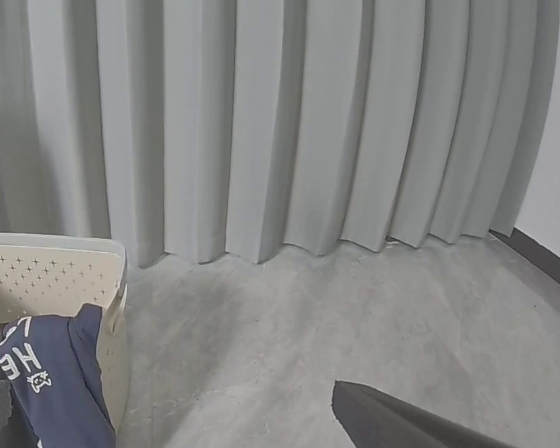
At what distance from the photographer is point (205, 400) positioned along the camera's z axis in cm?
71.9

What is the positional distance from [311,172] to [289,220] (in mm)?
203

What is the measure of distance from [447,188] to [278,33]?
91.0 cm

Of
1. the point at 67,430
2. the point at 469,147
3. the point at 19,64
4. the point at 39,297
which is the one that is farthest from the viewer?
the point at 469,147

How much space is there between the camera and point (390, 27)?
39.27 inches

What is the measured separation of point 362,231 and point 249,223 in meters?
0.467

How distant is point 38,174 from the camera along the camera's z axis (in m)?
0.903

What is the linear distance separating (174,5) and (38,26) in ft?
1.289

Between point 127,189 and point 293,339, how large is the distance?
64.5cm

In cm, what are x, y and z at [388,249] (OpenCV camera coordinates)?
(44.9, 10.5, 147.5)

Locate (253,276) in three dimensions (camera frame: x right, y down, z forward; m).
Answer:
(-0.085, 0.177, 1.186)

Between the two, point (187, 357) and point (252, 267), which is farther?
point (252, 267)

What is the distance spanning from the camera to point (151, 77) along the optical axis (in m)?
0.875

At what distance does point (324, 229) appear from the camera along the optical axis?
127.1 cm

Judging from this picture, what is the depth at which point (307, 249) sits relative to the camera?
1.333m

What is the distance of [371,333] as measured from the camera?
39.72 inches

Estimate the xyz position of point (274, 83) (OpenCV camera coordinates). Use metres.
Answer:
(-0.003, -0.397, 0.967)

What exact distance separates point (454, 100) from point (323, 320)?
0.843 m

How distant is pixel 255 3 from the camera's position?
880mm

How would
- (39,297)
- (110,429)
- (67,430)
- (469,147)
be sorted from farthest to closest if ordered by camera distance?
(469,147), (39,297), (110,429), (67,430)

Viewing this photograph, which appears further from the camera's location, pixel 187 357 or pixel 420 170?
pixel 420 170

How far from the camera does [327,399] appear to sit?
78.0cm

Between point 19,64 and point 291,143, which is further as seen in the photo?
point 291,143
